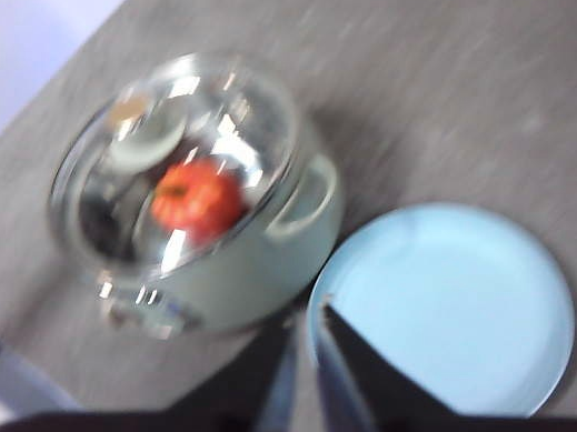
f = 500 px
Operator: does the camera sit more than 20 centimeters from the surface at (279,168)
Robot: Yep.
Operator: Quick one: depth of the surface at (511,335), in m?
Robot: 0.376 meters.
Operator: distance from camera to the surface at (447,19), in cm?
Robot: 58.6 centimeters.
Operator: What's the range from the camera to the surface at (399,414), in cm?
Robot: 7.4 centimeters.
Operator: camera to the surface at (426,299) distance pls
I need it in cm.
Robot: 41.7 centimeters.
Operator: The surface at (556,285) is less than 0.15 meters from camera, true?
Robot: Nope.
